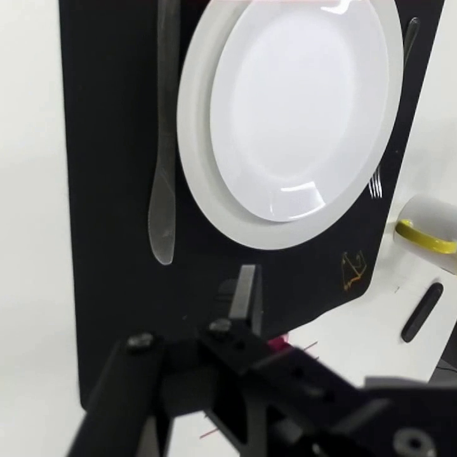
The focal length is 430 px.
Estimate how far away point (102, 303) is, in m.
0.318
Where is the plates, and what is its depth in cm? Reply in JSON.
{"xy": [299, 107], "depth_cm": 36.4}
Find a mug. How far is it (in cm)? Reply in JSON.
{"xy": [450, 218], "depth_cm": 54.1}
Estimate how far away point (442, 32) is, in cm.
47.3
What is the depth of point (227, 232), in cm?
34.6
